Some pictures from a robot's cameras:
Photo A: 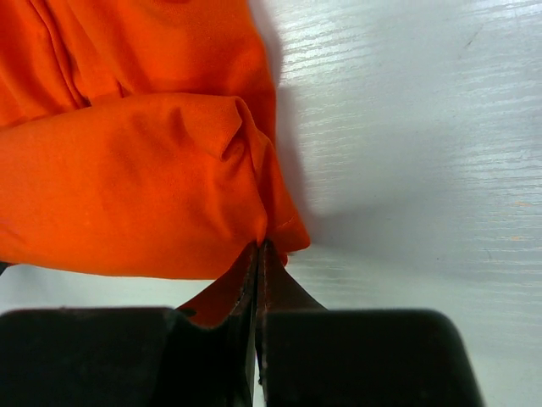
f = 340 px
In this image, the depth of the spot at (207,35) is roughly 12.5cm.
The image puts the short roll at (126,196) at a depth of 15.3cm.
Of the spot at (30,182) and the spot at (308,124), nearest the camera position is the spot at (308,124).
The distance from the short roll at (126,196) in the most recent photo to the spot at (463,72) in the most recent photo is 14.4cm.
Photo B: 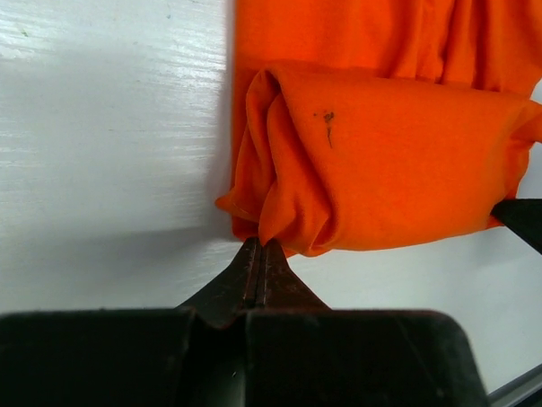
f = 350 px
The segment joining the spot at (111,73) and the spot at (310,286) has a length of 13.5cm.
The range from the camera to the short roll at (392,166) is 15.9cm.
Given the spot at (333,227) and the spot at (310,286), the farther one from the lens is the spot at (310,286).
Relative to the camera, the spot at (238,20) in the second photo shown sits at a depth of 13.4cm.
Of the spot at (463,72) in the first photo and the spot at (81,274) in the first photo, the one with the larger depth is the spot at (81,274) in the first photo.
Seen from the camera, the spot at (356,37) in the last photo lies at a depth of 15.5cm.
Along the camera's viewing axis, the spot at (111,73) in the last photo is 11.8cm out.
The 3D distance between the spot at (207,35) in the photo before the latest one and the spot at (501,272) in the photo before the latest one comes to 14.6cm.
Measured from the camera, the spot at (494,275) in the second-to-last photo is 13.0cm away.
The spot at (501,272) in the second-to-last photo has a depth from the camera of 12.9cm.
